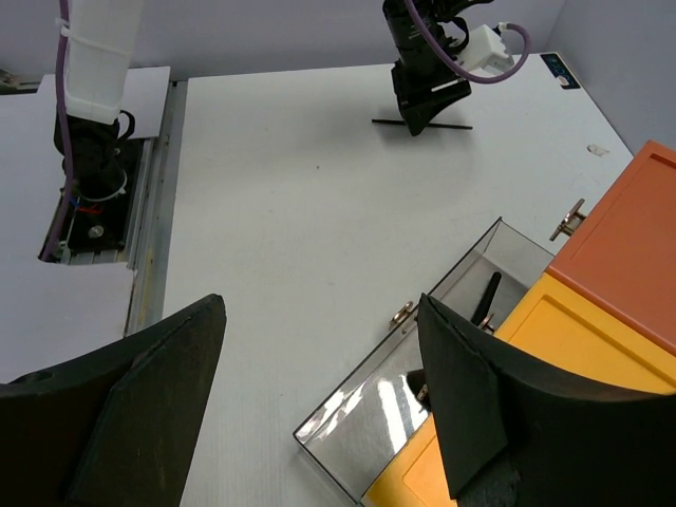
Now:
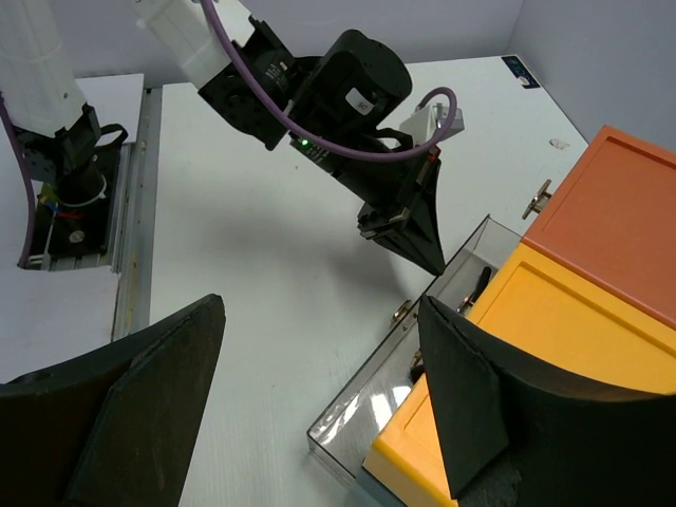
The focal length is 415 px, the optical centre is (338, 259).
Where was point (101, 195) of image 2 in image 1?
[121, 191]
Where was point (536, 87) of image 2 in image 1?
[576, 87]
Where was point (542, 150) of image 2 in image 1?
[578, 156]
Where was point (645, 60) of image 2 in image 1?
out of view
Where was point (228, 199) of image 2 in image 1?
[247, 197]
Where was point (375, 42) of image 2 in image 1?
moved
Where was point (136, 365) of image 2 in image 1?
on the gripper
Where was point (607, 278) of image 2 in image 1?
[641, 317]
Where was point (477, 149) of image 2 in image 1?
[508, 153]
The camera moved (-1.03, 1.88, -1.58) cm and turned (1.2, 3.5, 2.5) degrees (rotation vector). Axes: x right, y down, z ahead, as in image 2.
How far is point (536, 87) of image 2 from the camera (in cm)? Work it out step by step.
In image 1: (576, 87)
Lens distortion: small
Corrected for the turn = (576, 87) rotated by (-1.2, -3.5, -2.5) degrees = (534, 93)
Shift in y = 93 - 87 = 6 px, too small to triangulate
Estimated depth ≈ 77.8 cm
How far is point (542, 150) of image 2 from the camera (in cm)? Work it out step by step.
In image 1: (578, 156)
Lens distortion: small
Corrected for the turn = (578, 156) rotated by (-1.2, -3.5, -2.5) degrees = (540, 159)
Shift in y = 159 - 150 = 9 px, too small to triangulate
Estimated depth ≈ 67.6 cm
